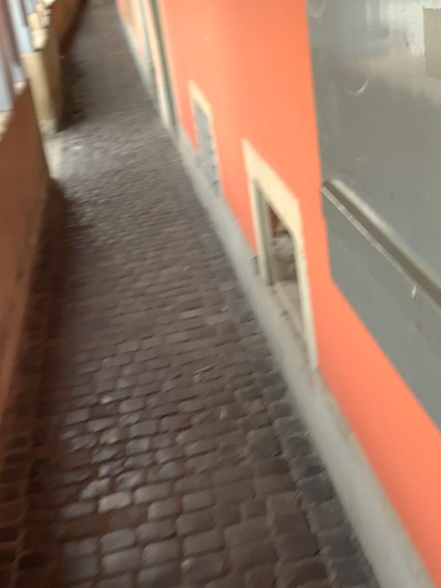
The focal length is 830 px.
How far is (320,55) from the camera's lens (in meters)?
1.48

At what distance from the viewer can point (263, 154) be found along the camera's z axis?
8.81 ft

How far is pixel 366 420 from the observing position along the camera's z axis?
1944mm

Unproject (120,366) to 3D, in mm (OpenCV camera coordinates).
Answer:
(-381, 276, 3193)

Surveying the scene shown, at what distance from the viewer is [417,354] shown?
106 cm

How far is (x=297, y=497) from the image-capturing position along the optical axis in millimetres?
2315

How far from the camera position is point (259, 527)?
223 cm

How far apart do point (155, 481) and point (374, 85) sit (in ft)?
5.45

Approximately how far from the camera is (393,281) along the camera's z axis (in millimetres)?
1116

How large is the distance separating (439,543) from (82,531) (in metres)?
1.13

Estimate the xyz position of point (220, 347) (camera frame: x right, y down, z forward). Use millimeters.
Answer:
(2, 204, 3211)

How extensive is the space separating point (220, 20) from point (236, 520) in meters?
1.76

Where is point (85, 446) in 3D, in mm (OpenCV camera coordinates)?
(-434, 494, 2714)

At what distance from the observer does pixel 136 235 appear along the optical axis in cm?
454

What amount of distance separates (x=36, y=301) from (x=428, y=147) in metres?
3.12

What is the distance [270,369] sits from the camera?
2.97m
